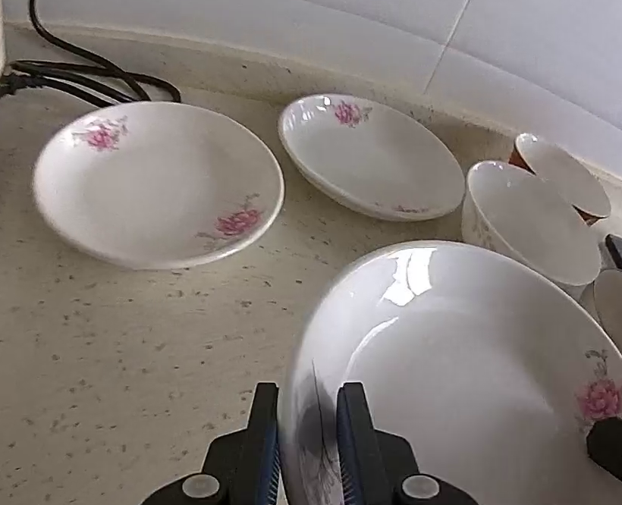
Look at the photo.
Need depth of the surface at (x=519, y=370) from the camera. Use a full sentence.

Seen from the camera, the surface at (x=519, y=370) lies at a depth of 155 millimeters.

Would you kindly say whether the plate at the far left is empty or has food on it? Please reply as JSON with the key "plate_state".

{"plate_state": "empty"}

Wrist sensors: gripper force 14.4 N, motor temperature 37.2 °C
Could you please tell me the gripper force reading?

The gripper force reading is 14.4 N.

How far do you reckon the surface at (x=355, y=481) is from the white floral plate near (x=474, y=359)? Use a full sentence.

Measured point to point, the surface at (x=355, y=481) and the white floral plate near (x=474, y=359) are 87 millimeters apart.

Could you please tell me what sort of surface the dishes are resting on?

A speckled, light-coloured counter

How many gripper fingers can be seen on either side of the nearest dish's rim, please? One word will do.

Two

